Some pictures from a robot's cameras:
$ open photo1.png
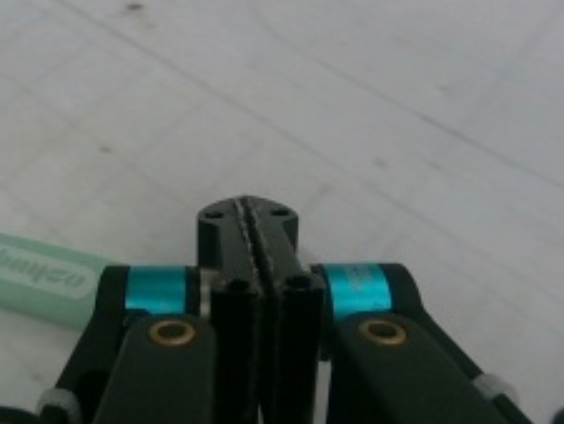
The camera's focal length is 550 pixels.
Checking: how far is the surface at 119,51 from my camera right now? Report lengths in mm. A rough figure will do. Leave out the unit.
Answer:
145
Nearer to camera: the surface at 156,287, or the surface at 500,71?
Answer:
surface at 156,287
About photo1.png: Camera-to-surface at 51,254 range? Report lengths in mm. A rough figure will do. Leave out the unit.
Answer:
107
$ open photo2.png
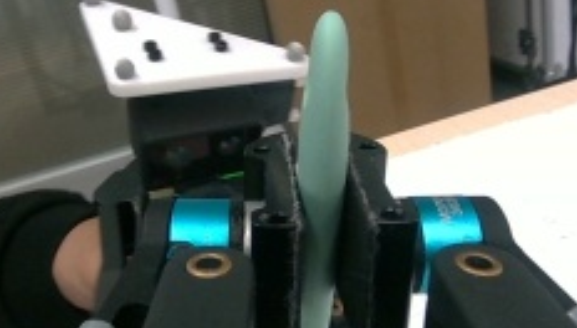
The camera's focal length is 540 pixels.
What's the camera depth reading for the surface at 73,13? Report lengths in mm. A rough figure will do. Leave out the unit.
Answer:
2341
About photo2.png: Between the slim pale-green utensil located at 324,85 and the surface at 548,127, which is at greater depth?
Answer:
surface at 548,127
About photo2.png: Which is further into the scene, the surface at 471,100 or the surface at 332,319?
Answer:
surface at 471,100
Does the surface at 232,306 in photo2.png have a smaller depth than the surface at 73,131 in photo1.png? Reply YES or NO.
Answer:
YES.
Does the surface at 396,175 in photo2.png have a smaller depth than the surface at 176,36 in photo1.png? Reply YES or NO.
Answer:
NO.
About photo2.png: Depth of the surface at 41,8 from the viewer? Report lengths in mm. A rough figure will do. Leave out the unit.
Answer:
2297
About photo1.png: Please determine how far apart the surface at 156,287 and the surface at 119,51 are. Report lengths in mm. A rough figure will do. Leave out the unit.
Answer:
89
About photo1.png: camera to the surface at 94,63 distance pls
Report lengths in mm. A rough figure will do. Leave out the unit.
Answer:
142
